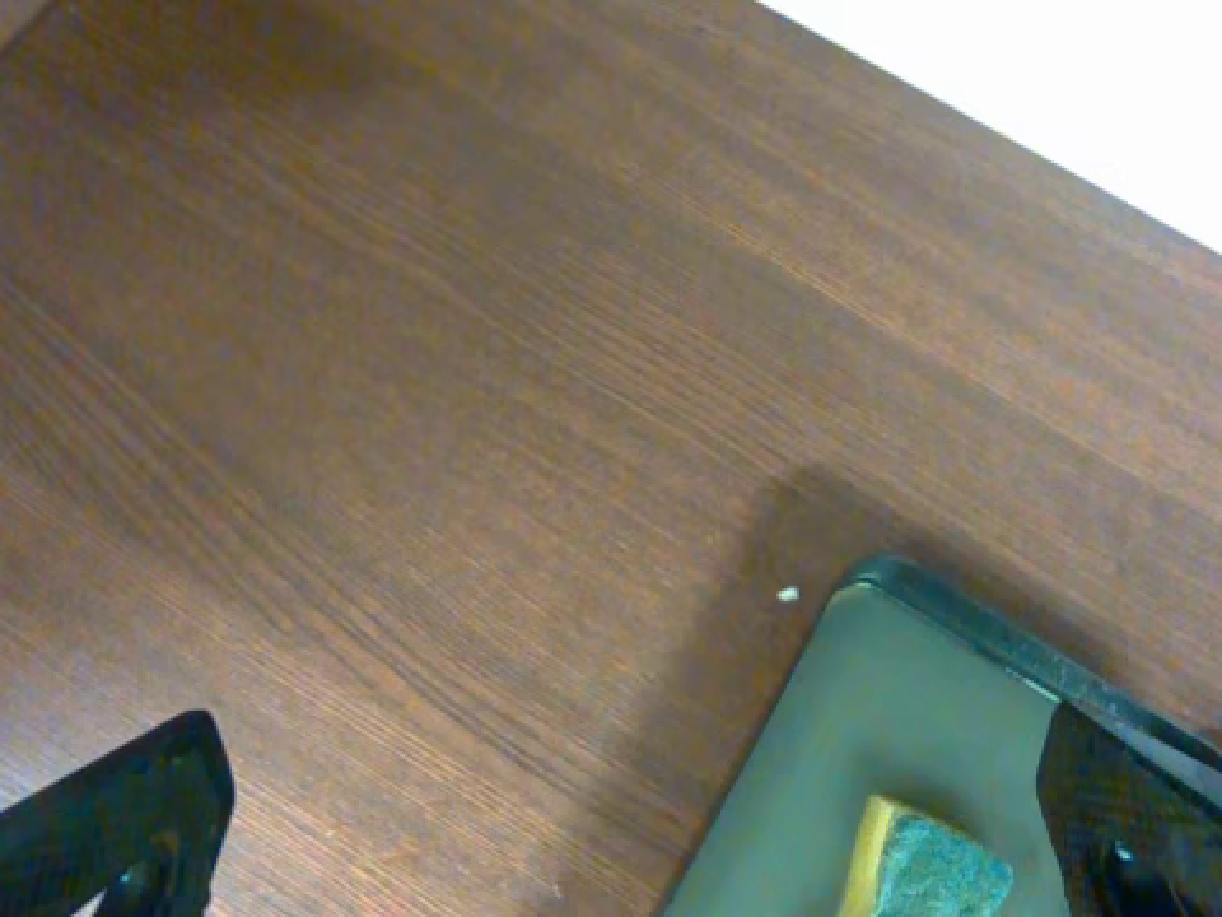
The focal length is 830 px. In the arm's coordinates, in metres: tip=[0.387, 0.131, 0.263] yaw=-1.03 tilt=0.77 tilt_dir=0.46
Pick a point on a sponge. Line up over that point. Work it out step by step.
Sponge: at (925, 869)
Going straight down, the gripper lands at: (585, 729)
Offset right in the picture ≈ 0.134 m
Offset up in the picture ≈ -0.053 m
Picture right, in the arm's axes = (cos(yaw), sin(yaw)) = (cos(-1.03), sin(-1.03)) = (0.515, -0.857)
Picture up, in the arm's axes = (-sin(yaw), cos(yaw)) = (0.857, 0.515)
Move = offset right × picture right + offset up × picture up = 0.134 × (0.515, -0.857) + (-0.053) × (0.857, 0.515) = (0.024, -0.142) m
New position = tip + move = (0.387, 0.131) + (0.024, -0.142) = (0.411, -0.011) m
Distance to move = √(0.024² + (-0.142)²) = 0.144 m
Lined up before the move (within 0.02 m)? 0.144 ≥ 0.02, so no
